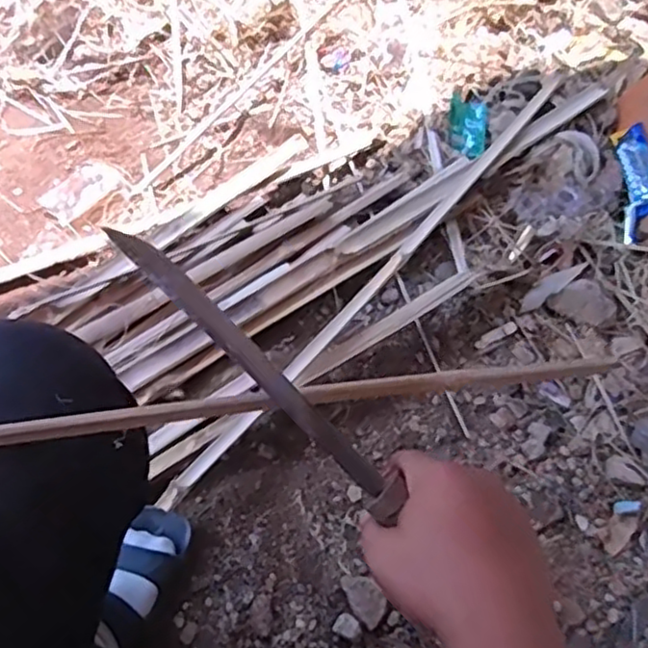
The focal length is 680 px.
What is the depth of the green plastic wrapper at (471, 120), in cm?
105.1
